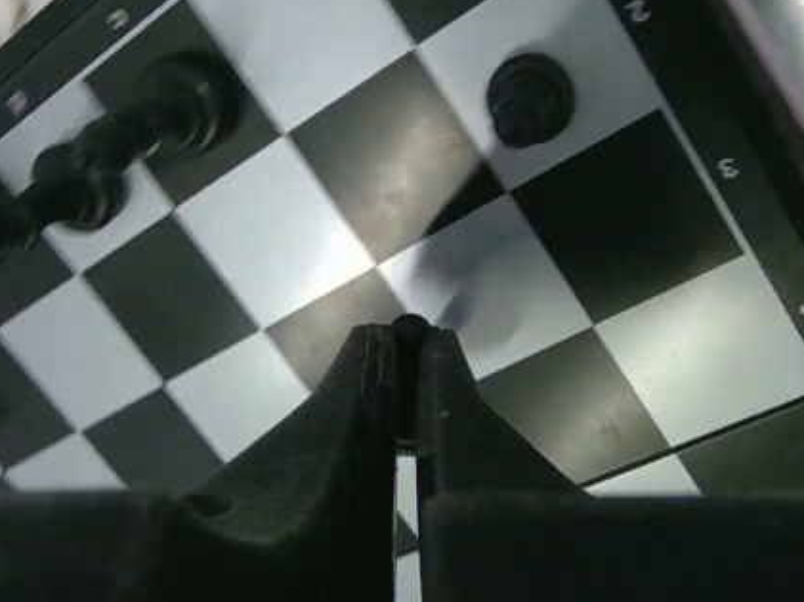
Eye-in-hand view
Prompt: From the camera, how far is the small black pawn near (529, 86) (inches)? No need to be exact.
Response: Looks like 6 inches.

